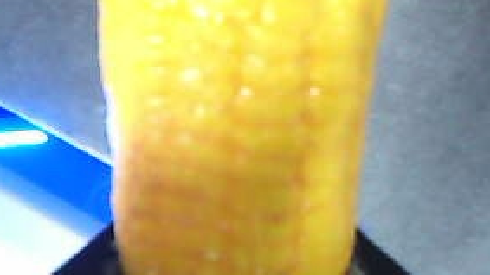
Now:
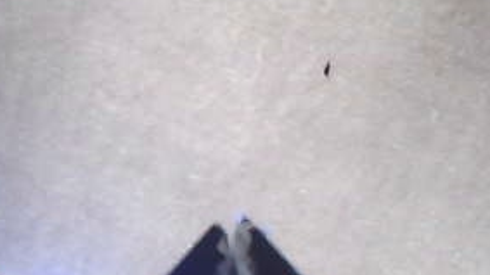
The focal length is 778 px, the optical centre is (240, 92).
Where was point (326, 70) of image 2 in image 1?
out of view
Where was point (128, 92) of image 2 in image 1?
out of view
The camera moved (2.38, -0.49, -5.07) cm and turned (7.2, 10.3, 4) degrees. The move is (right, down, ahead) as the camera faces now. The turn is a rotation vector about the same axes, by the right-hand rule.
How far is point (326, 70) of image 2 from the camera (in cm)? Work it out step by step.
Match in image 1: out of view, so can't triangulate
Estimated depth ≈ 32.0 cm
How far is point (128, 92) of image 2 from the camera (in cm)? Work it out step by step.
Match in image 1: out of view, so can't triangulate
Estimated depth ≈ 31.7 cm
